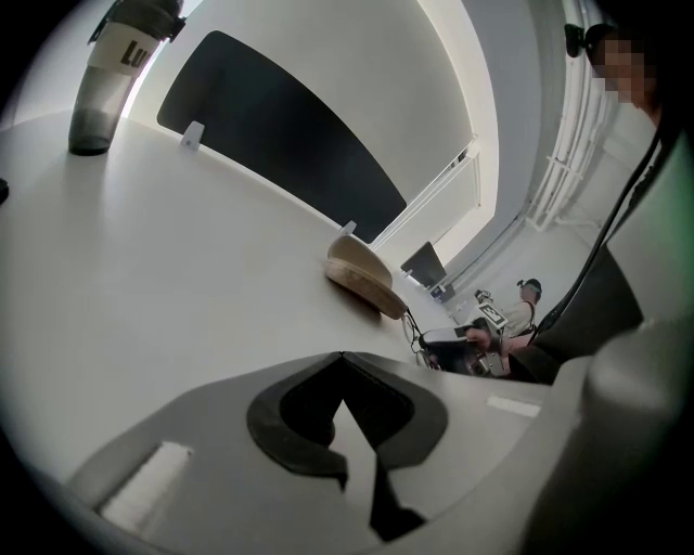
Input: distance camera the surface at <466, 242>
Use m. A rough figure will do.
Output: 1.46m
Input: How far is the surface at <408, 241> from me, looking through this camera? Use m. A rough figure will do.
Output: 1.34m
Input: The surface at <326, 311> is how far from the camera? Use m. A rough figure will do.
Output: 0.22m
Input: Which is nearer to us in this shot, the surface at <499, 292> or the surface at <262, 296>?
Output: the surface at <262, 296>
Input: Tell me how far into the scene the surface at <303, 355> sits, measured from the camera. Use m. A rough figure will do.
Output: 0.14m
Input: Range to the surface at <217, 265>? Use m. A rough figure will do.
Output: 0.14m
